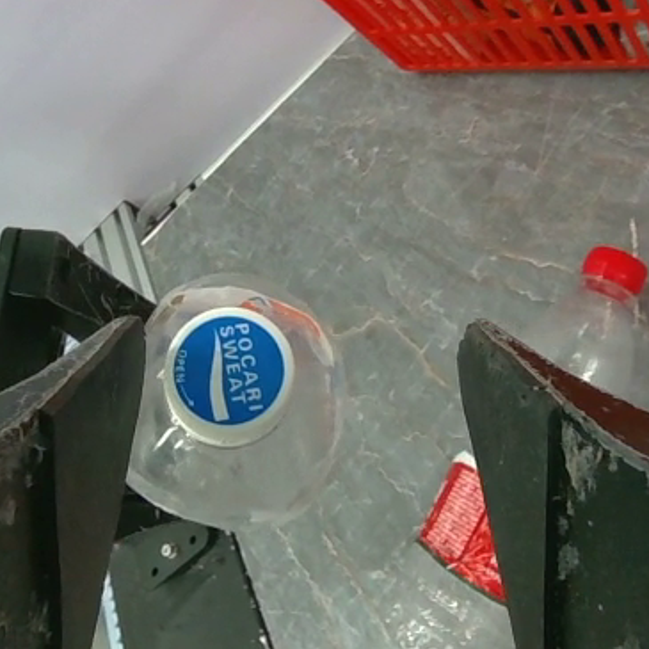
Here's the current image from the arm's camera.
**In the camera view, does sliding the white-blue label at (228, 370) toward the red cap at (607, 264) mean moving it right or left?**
right

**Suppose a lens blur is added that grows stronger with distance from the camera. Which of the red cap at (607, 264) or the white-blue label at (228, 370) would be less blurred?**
the white-blue label

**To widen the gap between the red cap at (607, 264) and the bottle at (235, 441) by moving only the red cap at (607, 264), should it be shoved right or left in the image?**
right

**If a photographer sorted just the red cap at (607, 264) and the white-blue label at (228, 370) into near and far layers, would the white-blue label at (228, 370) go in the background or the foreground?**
the foreground

